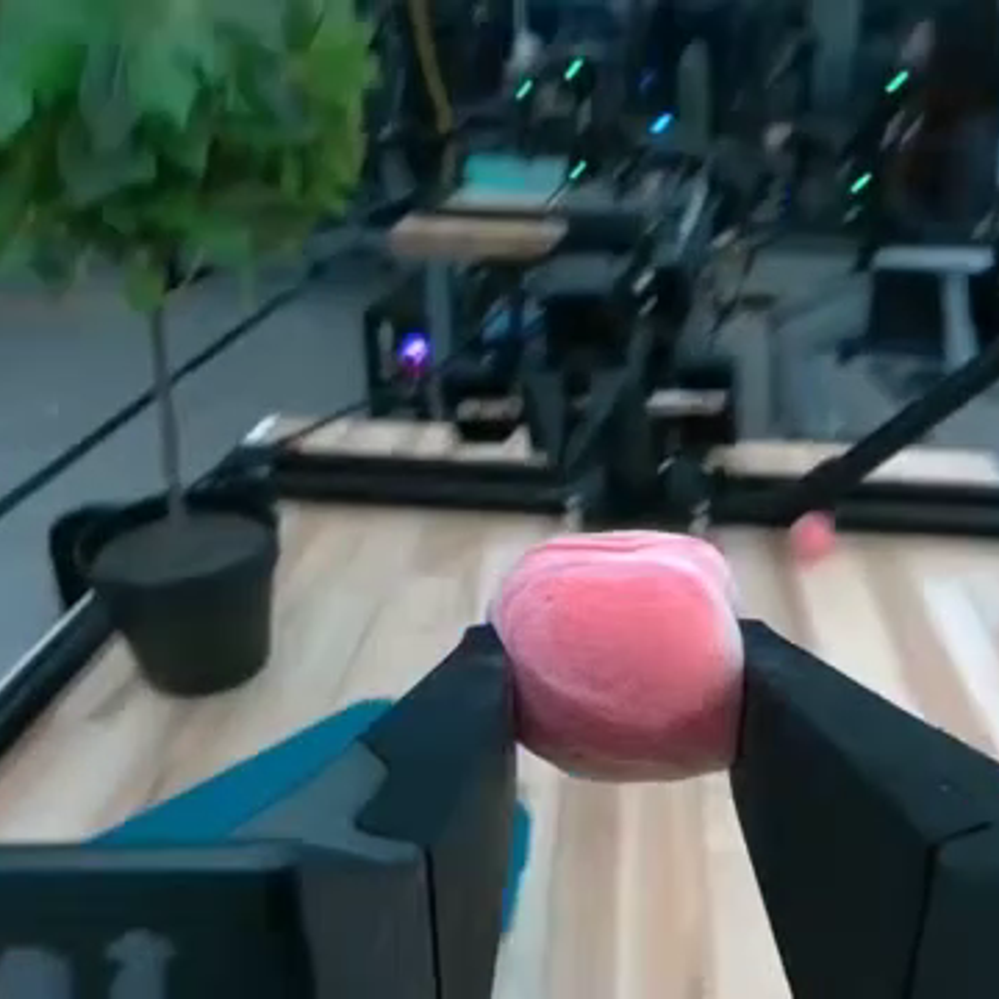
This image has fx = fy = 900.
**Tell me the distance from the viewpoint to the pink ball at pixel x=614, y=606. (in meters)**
Roughly 0.096 m from the viewpoint.

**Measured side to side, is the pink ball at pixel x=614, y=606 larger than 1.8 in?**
no

